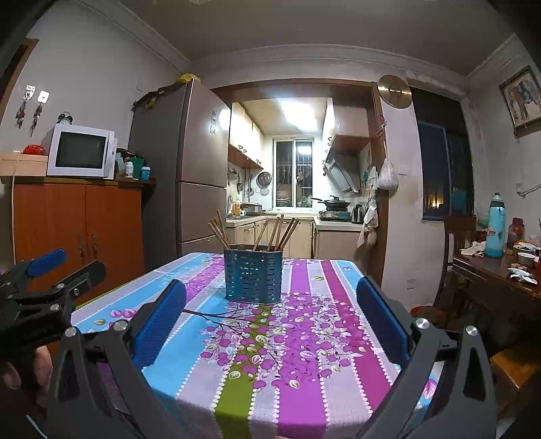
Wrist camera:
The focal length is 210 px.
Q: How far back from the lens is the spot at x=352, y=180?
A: 236.8 cm from the camera.
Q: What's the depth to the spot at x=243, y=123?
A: 259.9 cm, roughly.
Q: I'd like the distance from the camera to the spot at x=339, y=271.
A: 74.7 cm from the camera.
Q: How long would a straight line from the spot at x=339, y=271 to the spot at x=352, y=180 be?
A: It comes to 191.7 cm.
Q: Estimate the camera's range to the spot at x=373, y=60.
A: Maybe 136.0 cm.
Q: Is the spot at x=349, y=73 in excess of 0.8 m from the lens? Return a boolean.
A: True
